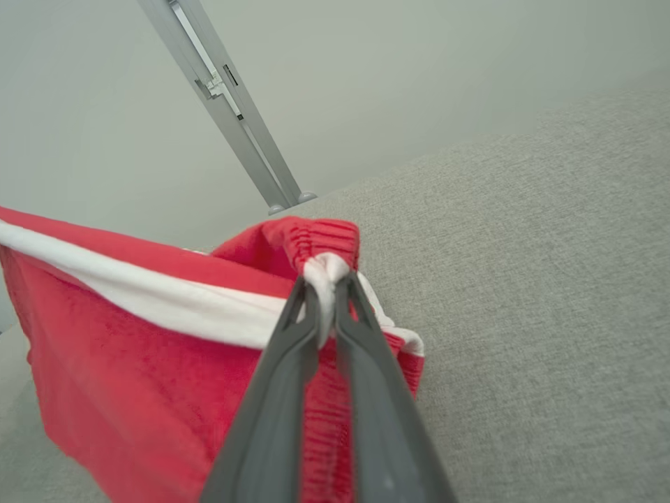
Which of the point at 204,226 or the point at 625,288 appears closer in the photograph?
the point at 625,288

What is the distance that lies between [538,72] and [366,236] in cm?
49.7

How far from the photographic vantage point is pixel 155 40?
0.515 meters

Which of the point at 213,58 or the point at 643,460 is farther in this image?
the point at 213,58

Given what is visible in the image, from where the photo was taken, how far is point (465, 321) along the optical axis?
0.595ft

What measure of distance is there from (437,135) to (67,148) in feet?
2.258

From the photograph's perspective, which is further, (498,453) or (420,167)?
(420,167)

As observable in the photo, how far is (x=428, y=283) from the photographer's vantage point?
209 mm

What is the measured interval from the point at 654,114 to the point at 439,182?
0.153 meters

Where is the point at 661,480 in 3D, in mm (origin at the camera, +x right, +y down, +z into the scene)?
(107, 75, 113)

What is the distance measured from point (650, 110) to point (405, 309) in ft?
0.788

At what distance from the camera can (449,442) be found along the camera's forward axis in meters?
0.144

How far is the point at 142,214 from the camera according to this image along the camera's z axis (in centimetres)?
70.5

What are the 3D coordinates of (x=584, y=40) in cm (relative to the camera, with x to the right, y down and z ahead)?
(38.1, -32.1, 53.2)

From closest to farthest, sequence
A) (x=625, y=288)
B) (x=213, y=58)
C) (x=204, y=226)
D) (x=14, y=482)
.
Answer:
(x=625, y=288) → (x=14, y=482) → (x=213, y=58) → (x=204, y=226)

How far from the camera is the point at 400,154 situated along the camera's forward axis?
0.640m

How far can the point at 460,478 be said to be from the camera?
0.440ft

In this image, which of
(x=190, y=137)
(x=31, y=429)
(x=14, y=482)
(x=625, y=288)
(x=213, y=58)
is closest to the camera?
(x=625, y=288)

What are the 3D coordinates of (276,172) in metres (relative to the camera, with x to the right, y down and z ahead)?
(-0.112, -0.151, 0.660)

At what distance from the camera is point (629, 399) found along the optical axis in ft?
0.435

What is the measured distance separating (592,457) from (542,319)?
60 millimetres

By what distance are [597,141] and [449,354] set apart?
20.1cm

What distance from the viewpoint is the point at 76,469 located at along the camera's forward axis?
206mm
